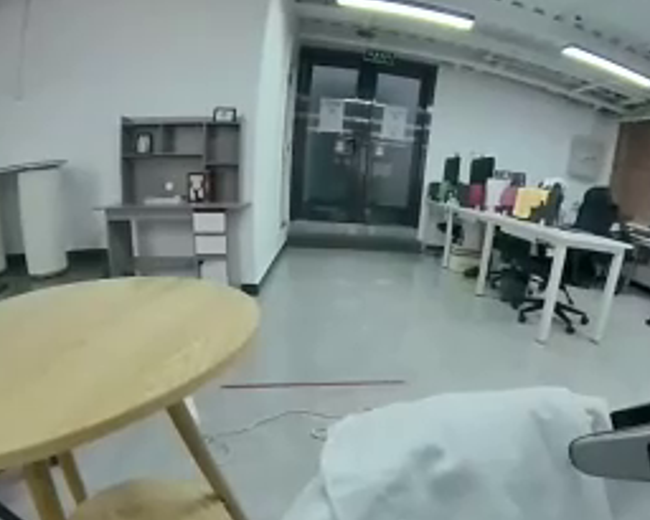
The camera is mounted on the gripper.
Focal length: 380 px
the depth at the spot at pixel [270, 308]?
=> The depth is 2.81 meters.
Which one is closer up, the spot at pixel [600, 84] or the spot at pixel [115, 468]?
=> I'd say the spot at pixel [115, 468].
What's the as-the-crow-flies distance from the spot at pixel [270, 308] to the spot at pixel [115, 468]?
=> Straight line: 1.68 meters.
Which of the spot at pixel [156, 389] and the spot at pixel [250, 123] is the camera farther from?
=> The spot at pixel [250, 123] lies farther out.
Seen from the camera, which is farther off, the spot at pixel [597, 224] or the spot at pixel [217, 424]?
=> My answer is the spot at pixel [597, 224].
